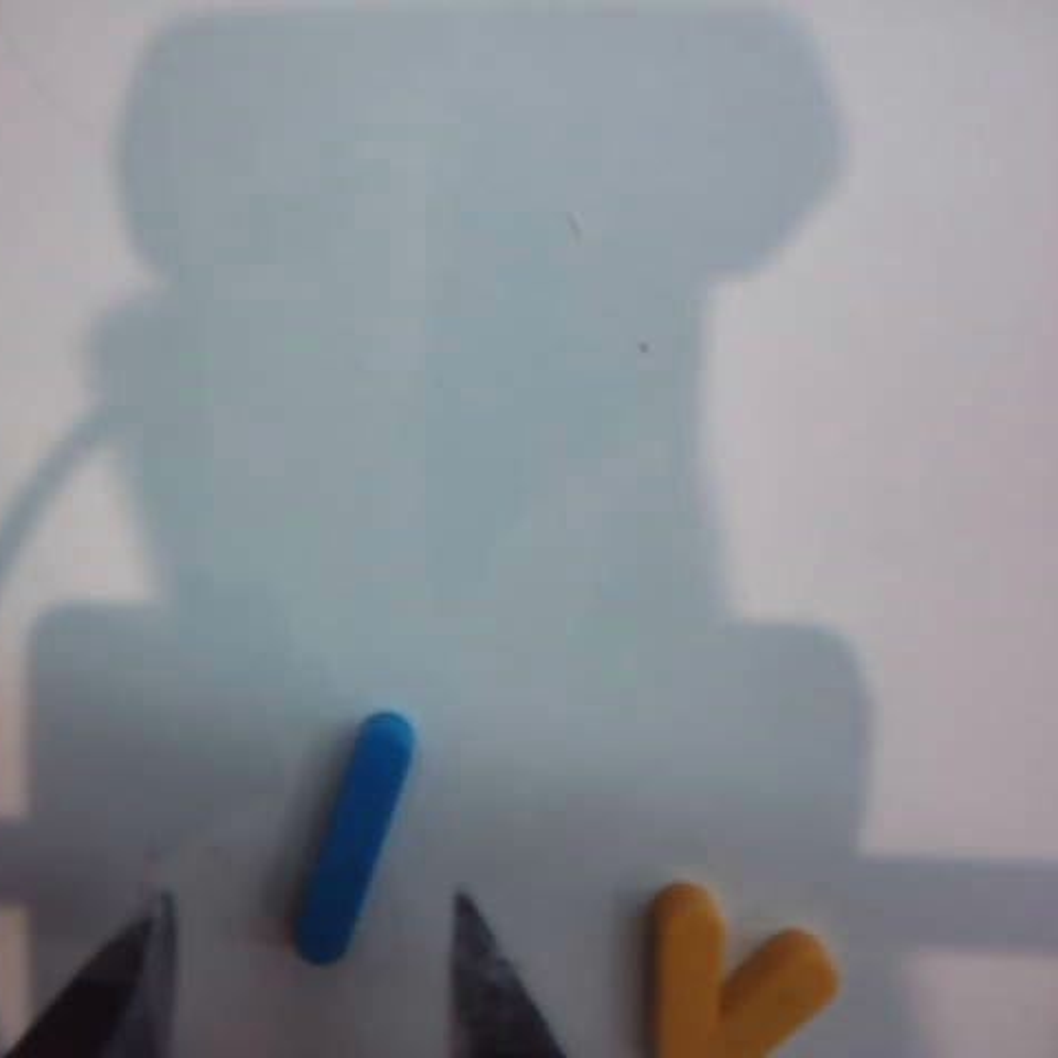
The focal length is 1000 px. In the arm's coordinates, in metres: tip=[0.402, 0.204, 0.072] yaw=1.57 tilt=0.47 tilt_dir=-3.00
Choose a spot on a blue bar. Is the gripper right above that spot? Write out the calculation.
Blue bar: at (351, 834)
Spot straight below the gripper: (346, 818)
Error right in the picture: about 0.001 m
Error up in the picture: about -0.002 m
Picture right, in the arm's axes = (cos(yaw), sin(yaw)) = (cos(1.57), sin(1.57)) = (0.001, 1.000)
Picture up, in the arm's axes = (-sin(yaw), cos(yaw)) = (-1.000, 0.001)
Move = error right * picture right + error up * picture up = 0.001 * (0.001, 1.000) + (-0.002) * (-1.000, 0.001) = (0.002, 0.001) m
Target = tip + move = (0.402, 0.204) + (0.002, 0.001) = (0.404, 0.205) m
Distance to move = sqrt(0.002^2 + 0.001^2) = 0.002 m
Lined up (within 0.02 m)? 0.002 < 0.02, so yes
